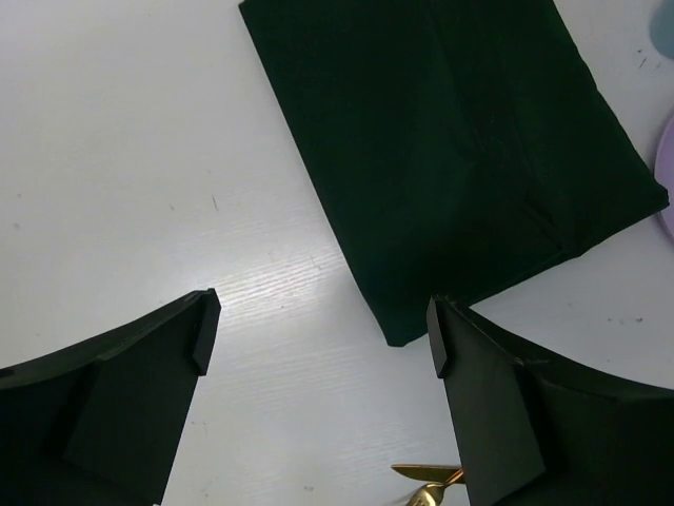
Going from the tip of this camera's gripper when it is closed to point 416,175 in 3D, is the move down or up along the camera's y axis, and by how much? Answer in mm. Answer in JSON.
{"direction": "up", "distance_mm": 94}

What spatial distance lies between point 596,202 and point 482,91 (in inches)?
5.78

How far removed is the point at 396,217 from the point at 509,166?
115 millimetres

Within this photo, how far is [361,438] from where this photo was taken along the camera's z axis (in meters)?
0.400

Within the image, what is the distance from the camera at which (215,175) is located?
0.415 m

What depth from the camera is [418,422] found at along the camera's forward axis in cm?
39.6

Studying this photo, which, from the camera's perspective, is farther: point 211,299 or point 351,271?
point 351,271

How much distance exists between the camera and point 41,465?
68 mm

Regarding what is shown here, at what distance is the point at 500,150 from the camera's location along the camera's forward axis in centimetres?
38.7

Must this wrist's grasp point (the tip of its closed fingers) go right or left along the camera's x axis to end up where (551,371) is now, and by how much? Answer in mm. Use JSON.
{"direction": "right", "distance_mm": 48}

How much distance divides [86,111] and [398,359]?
0.407 meters

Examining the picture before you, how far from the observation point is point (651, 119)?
383 millimetres

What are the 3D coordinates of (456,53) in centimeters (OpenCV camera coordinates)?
(11.4, -19.5, 39.3)

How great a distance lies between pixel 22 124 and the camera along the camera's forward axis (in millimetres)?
430

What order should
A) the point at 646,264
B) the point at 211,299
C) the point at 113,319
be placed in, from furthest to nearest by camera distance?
the point at 113,319 → the point at 646,264 → the point at 211,299

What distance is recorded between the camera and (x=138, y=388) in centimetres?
9.8

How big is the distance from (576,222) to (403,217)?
158mm

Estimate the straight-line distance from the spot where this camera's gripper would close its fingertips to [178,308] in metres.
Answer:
0.048

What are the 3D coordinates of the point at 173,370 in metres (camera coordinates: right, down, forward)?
(-0.047, 0.033, 0.119)

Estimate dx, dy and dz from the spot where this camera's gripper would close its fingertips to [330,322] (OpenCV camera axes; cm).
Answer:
(-0.1, 4.7, 25.5)

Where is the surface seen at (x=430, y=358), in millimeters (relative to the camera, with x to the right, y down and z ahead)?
(89, 98, 397)

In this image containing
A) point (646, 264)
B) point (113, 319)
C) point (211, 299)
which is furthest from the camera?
point (113, 319)

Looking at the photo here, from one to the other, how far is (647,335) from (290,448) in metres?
0.356

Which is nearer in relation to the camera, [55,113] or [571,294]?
[571,294]

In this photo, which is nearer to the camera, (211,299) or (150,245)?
(211,299)

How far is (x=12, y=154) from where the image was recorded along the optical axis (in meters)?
0.431

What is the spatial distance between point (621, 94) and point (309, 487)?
48.2cm
